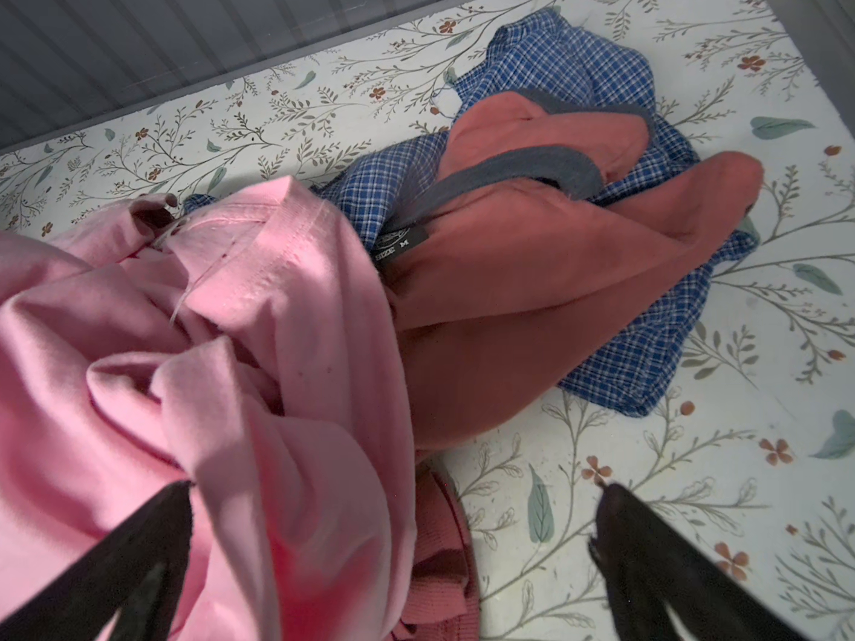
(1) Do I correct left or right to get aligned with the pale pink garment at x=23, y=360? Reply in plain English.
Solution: Easy: left.
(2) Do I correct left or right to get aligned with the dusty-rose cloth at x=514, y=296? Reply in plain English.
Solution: Easy: right.
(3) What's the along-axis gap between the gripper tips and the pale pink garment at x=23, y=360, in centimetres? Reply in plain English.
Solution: 4.3 centimetres in the pointing direction.
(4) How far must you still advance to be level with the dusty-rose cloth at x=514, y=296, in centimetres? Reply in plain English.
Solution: About 10.8 centimetres along the axis.
